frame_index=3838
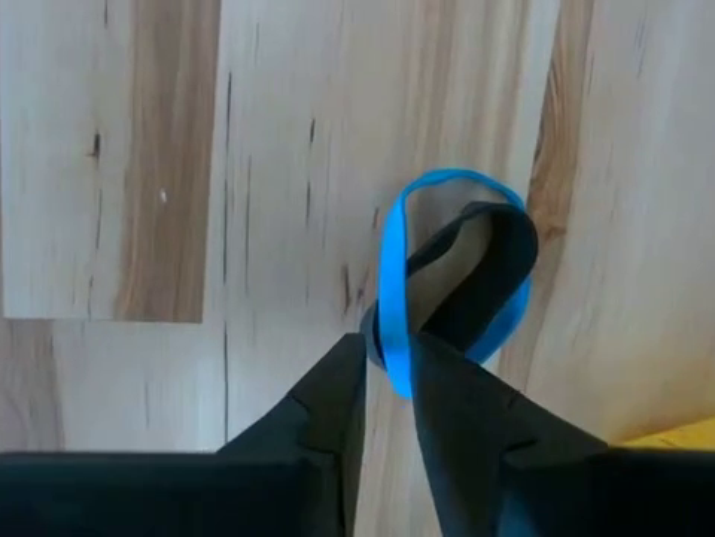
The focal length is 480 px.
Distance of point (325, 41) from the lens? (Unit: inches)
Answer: 4.5
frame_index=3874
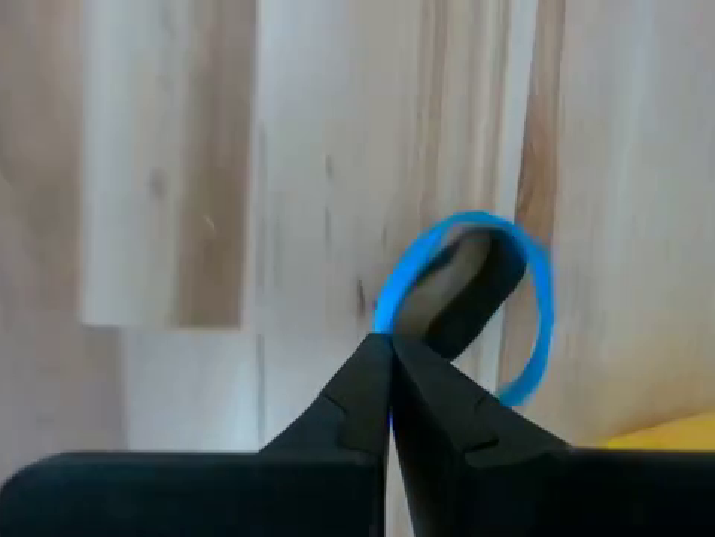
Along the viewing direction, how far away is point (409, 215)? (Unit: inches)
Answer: 6.0
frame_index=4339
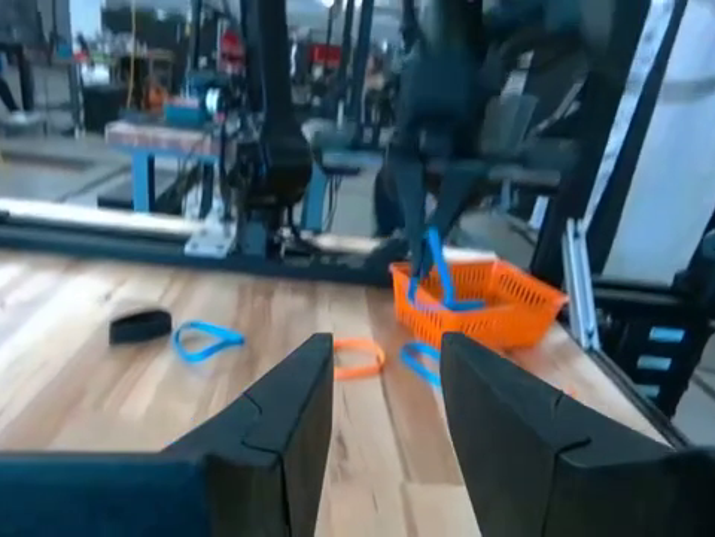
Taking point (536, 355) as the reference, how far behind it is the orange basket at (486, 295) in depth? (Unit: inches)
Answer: 3.3
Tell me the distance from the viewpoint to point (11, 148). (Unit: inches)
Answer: 170.4
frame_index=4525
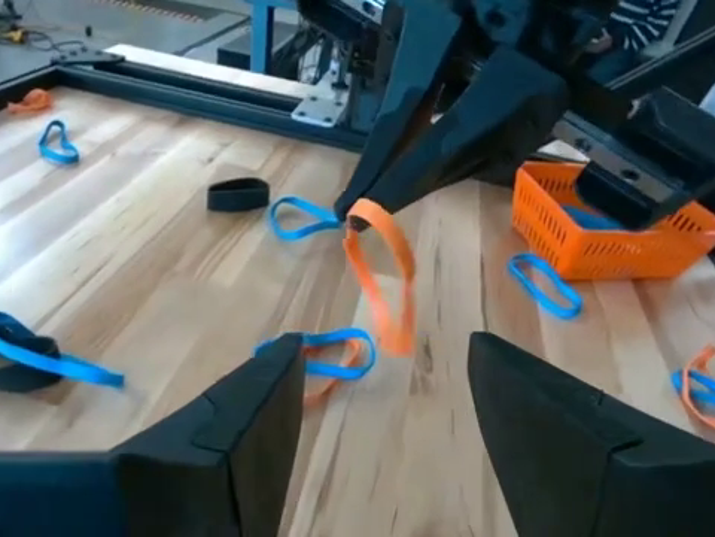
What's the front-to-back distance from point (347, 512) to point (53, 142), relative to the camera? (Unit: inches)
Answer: 8.8
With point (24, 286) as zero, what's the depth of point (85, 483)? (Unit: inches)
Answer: -10.5
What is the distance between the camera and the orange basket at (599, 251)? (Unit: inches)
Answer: 14.9
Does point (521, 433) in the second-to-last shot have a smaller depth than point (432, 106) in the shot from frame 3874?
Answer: Yes
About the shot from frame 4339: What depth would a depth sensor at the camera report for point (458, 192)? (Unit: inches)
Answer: 13.2
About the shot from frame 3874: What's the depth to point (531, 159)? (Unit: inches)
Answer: 6.3
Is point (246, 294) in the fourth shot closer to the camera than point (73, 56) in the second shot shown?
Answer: No
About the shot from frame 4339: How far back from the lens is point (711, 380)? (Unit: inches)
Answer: 86.3
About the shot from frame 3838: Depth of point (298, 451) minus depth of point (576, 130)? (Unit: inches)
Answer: -3.2
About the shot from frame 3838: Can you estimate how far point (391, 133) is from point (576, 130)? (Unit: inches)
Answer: 2.2
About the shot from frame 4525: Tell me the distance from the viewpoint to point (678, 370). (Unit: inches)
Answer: 13.1
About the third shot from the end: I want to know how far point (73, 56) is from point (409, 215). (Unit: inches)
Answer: 4.0
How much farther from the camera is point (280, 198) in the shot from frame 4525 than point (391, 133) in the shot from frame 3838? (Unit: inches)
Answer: 12.3
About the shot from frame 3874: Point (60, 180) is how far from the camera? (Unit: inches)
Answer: 5.0
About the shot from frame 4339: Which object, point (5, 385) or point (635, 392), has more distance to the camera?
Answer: point (635, 392)
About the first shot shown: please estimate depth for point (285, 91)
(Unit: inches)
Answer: 4.5
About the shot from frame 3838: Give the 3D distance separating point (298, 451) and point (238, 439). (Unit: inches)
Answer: 0.4
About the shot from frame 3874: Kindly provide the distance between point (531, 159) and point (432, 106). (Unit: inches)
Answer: 1.5
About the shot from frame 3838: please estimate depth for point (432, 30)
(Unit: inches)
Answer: 4.8
